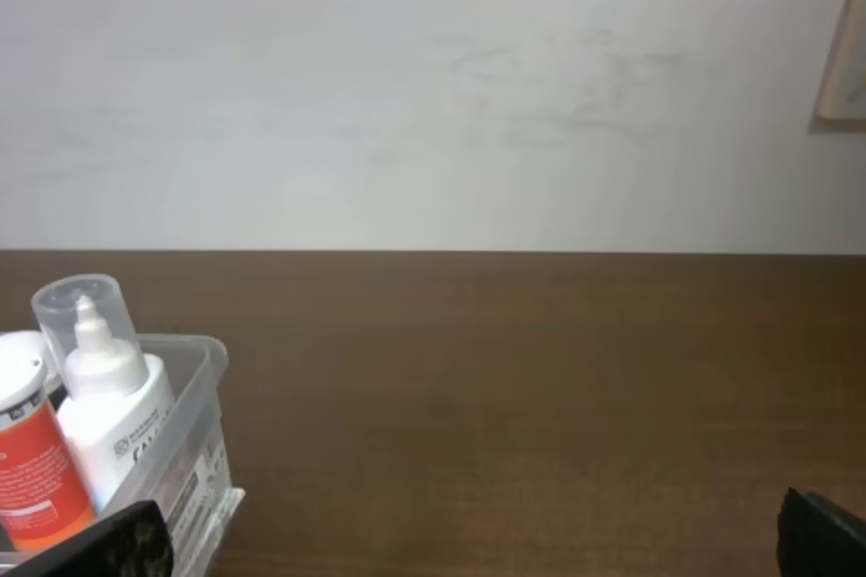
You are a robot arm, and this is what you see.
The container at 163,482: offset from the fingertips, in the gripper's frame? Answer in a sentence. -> Shift 10.6 cm to the left, 7.3 cm down and 9.8 cm forward.
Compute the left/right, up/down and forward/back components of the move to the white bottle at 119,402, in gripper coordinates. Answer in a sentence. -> Move the gripper 13.5 cm to the left, 5.8 cm down and 12.8 cm forward.
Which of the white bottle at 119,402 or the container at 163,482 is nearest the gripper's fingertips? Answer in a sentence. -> Of the two candidates, the white bottle at 119,402 and the container at 163,482, the one nearest the TCP is the container.
